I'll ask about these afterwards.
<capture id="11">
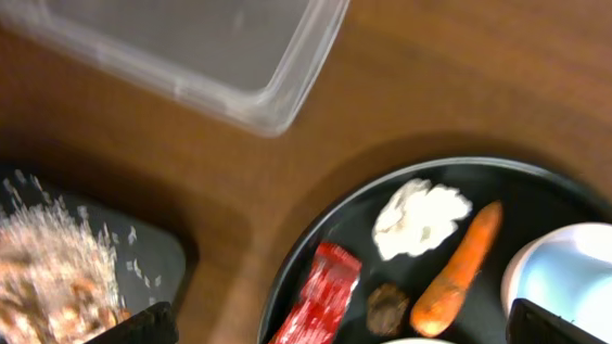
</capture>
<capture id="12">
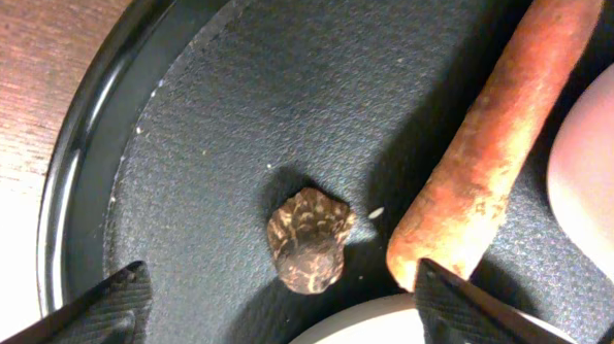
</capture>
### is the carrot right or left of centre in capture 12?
Right

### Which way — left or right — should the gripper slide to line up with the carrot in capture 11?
Right

